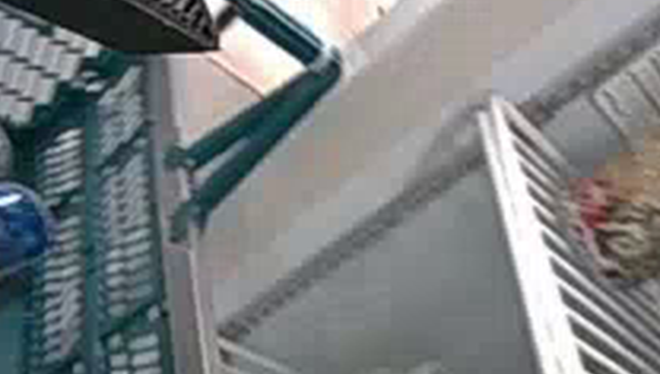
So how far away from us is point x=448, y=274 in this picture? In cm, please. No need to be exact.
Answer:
49cm
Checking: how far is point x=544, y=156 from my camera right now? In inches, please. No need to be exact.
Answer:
16in
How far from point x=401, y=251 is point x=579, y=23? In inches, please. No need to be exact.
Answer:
8in
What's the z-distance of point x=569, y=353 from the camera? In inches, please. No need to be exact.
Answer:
10in
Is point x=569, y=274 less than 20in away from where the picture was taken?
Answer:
yes
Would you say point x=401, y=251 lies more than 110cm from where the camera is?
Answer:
no
